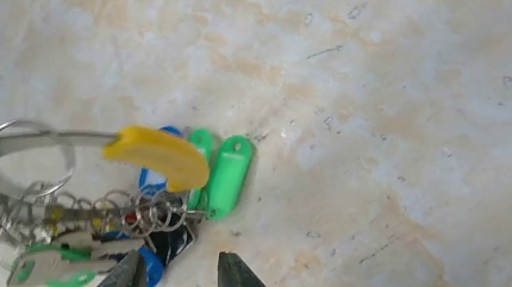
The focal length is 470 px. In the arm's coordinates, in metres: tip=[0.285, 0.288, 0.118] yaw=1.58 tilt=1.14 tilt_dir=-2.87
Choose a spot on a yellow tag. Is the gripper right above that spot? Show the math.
Yellow tag: pixel (157, 151)
Where the gripper would land: (286, 272)
Offset right in the picture ≈ -0.027 m
Offset up in the picture ≈ 0.046 m
Picture right, in the arm's axes = (cos(yaw), sin(yaw)) = (cos(1.58), sin(1.58)) = (-0.009, 1.000)
Picture up, in the arm's axes = (-sin(yaw), cos(yaw)) = (-1.000, -0.009)
Move = offset right × picture right + offset up × picture up = -0.027 × (-0.009, 1.000) + 0.046 × (-1.000, -0.009) = (-0.046, -0.027) m
Target = tip + move = (0.285, 0.288) + (-0.046, -0.027) = (0.239, 0.261) m
Length of the move = √((-0.046)² + (-0.027)²) = 0.053 m
Lined up (within 0.02 m)? 0.053 ≥ 0.02, so no
